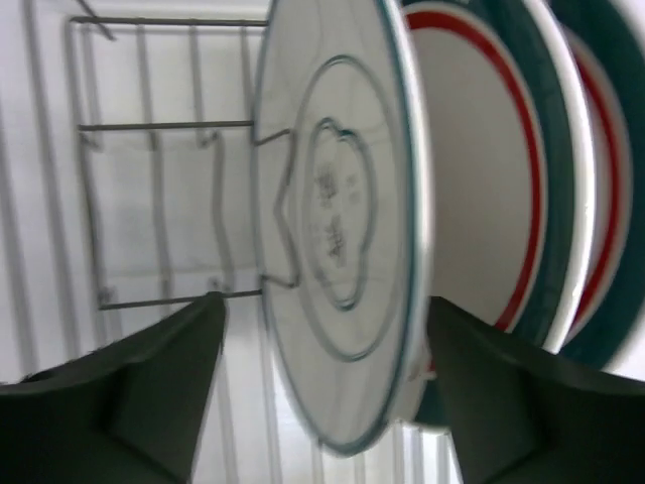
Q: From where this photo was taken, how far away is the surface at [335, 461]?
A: 308 mm
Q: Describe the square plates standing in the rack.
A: The plates are round, not square.
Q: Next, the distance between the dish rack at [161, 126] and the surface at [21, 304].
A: 149 mm
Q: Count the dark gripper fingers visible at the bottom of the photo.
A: Two
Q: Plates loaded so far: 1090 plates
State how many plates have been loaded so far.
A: 1090 plates
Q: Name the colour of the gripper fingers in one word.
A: Black
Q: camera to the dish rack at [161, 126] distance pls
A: 262 mm
